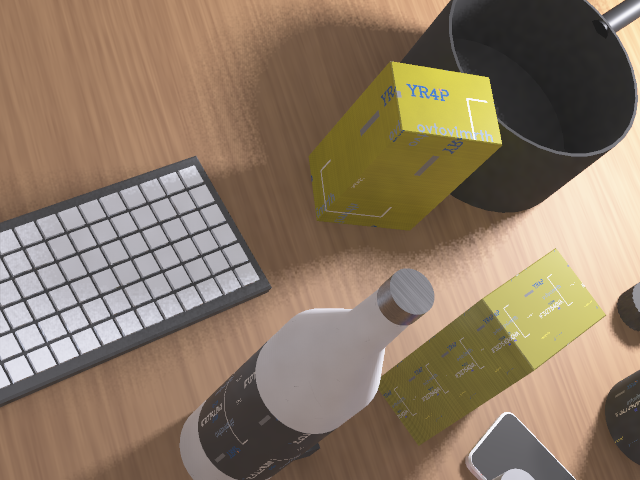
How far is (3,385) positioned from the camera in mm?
974

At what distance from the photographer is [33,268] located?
3.373ft

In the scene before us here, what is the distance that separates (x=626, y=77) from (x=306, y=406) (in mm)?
556

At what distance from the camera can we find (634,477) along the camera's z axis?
1.205 m

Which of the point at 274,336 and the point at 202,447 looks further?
the point at 202,447

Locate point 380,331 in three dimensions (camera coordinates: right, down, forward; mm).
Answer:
(37, 55, 824)

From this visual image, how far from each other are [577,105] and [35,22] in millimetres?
528

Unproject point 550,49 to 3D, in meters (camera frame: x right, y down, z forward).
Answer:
(0.226, -0.187, 1.336)

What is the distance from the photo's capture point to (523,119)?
52.61 inches

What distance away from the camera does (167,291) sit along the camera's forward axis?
1066mm

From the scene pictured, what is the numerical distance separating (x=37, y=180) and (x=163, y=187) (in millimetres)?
101

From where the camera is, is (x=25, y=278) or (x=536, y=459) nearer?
(x=25, y=278)

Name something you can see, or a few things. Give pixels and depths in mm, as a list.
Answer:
- keyboard [116, 274]: 1054 mm
- box [403, 147]: 1077 mm

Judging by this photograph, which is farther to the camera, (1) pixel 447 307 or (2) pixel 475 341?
(1) pixel 447 307

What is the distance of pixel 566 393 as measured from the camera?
1.214 metres

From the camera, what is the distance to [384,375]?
111.5cm

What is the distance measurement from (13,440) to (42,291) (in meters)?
0.115

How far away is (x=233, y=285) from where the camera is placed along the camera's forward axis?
1094mm
